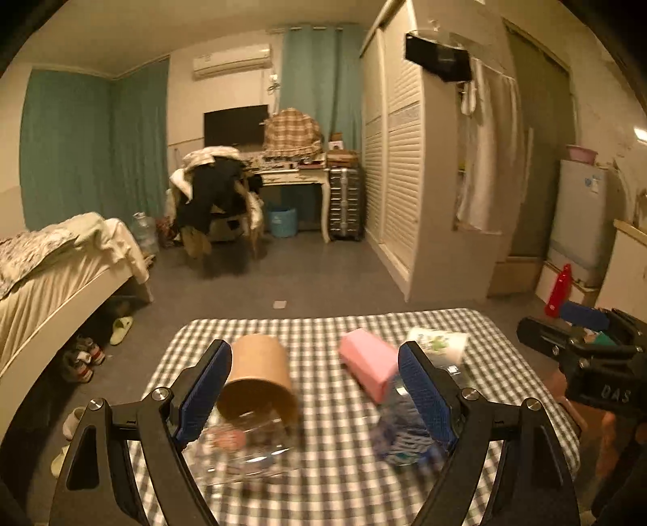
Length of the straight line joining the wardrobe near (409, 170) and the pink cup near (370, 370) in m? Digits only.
1.43
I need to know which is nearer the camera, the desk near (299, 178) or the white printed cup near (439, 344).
white printed cup
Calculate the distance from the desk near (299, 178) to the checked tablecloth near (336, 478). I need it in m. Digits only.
2.20
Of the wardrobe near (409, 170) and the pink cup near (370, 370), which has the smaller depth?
pink cup
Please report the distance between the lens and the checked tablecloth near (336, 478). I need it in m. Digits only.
0.18
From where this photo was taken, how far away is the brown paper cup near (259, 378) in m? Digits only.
0.20
